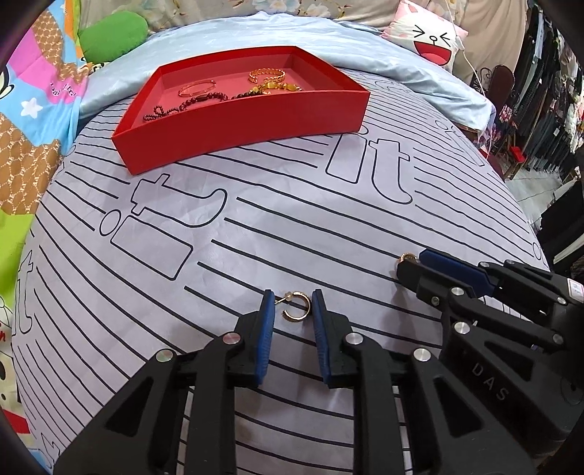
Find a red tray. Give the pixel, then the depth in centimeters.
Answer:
[255, 121], 17.4 centimeters

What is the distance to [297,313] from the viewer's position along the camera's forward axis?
0.414ft

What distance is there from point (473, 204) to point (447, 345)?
0.196m

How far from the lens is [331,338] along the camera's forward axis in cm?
8.1

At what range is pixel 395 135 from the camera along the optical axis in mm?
227

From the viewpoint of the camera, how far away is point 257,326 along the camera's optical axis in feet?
0.292

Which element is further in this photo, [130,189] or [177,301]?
[130,189]

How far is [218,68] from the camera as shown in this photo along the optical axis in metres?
0.288

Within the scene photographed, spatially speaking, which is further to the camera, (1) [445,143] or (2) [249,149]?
(1) [445,143]

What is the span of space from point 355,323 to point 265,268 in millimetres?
65

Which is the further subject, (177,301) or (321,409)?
(177,301)

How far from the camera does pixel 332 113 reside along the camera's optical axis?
18.7 centimetres

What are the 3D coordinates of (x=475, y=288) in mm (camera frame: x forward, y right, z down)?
(99, 110, 30)

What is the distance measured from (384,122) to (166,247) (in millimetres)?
274

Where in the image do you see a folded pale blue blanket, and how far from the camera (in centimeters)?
(401, 62), 38.4 centimeters

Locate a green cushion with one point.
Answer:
[112, 34]

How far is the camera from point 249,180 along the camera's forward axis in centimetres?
17.3

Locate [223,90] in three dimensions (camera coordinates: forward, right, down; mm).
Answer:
(266, -100, -214)

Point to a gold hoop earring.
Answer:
(296, 306)

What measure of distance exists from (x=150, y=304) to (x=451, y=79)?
91.8cm

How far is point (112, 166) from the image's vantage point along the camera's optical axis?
0.182 meters
